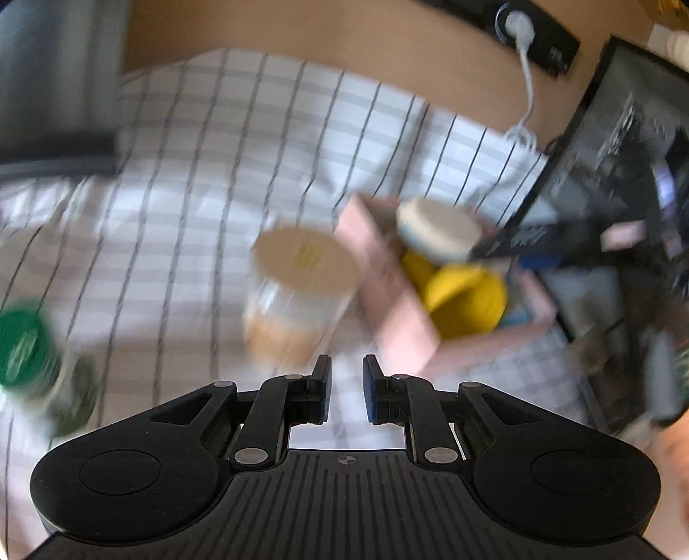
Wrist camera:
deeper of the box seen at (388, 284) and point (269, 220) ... point (269, 220)
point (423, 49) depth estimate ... 31.4 centimeters
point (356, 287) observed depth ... 20.3 centimeters
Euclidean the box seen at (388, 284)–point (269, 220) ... 17.2 centimeters
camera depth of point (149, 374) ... 21.2 centimeters
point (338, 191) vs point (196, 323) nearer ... point (196, 323)
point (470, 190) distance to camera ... 44.0 centimeters
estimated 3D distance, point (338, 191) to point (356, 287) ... 22.7 centimeters
